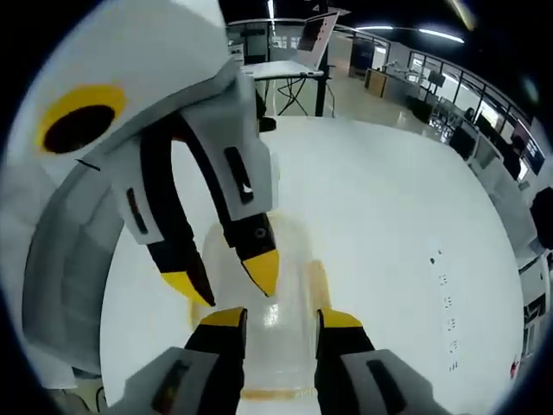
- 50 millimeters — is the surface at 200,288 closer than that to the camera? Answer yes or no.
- No
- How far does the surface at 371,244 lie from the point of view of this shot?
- 255 millimeters
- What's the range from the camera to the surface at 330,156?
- 380 millimeters
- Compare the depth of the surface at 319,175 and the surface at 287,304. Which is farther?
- The surface at 319,175
